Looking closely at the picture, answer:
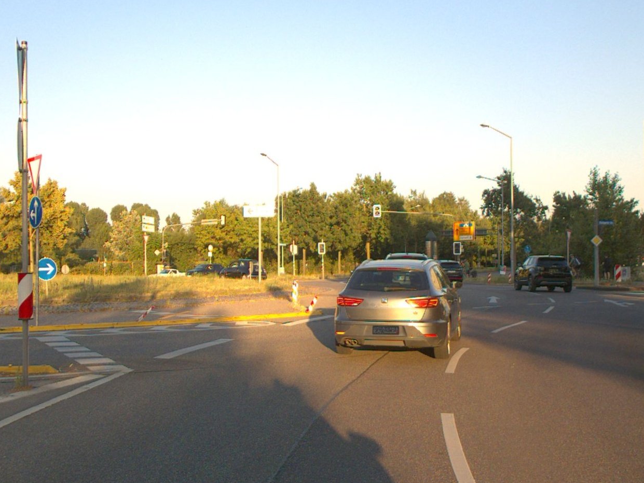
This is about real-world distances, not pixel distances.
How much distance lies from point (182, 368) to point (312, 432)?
13.2 feet

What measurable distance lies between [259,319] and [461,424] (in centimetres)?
1101

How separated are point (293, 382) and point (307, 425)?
2.46 metres

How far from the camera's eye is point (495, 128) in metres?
57.6

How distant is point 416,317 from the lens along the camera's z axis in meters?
11.7

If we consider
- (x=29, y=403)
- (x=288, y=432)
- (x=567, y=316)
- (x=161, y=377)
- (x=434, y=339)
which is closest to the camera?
(x=288, y=432)

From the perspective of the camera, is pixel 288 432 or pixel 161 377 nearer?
pixel 288 432

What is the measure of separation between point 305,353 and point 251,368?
76.7 inches

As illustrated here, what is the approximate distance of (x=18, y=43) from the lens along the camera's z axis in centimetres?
881

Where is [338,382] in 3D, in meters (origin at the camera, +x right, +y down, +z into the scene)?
(0.20, 1.63, 10.16)

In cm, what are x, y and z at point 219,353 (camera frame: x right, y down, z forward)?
(-153, 160, 1248)

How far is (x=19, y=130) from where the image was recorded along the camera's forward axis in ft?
29.9

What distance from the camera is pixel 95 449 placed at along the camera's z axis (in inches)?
256

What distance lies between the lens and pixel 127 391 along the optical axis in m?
9.05

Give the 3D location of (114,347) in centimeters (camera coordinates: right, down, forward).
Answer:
(-325, 159, 1295)

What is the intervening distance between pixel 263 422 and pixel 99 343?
259 inches

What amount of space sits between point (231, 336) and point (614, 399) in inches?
294

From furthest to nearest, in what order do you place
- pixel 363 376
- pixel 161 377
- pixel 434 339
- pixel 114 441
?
pixel 434 339, pixel 363 376, pixel 161 377, pixel 114 441

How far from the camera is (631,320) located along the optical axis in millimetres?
19647

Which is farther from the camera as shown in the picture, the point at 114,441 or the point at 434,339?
the point at 434,339

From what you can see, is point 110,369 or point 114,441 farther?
point 110,369

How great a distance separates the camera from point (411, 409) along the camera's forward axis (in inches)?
329

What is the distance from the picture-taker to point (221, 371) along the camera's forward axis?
1069 cm
